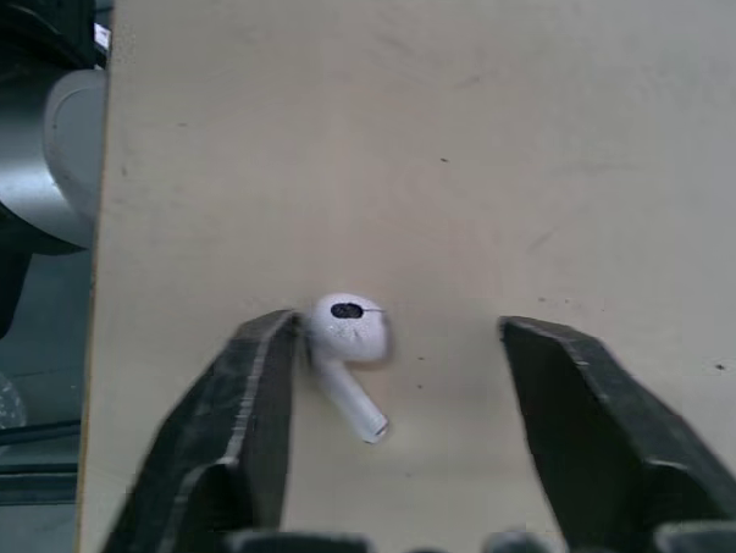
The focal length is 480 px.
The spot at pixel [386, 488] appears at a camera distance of 0.094 metres.
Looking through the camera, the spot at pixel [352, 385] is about 0.096 metres away.
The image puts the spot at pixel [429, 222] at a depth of 0.102 metres.
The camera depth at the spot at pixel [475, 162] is 0.104 metres.
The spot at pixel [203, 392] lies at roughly 0.071 metres from the camera.
